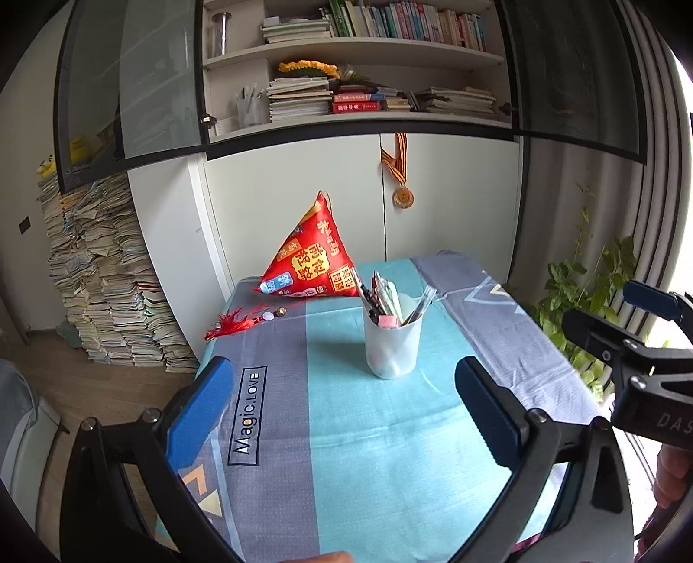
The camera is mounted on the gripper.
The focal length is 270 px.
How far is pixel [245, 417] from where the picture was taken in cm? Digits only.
29.5
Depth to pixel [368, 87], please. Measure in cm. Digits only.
73.6
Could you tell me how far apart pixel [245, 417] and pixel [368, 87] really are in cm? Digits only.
97.8
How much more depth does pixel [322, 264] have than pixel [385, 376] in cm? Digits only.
12.9
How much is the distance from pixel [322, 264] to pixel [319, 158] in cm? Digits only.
38.3
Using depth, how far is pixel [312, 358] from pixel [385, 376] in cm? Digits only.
11.4
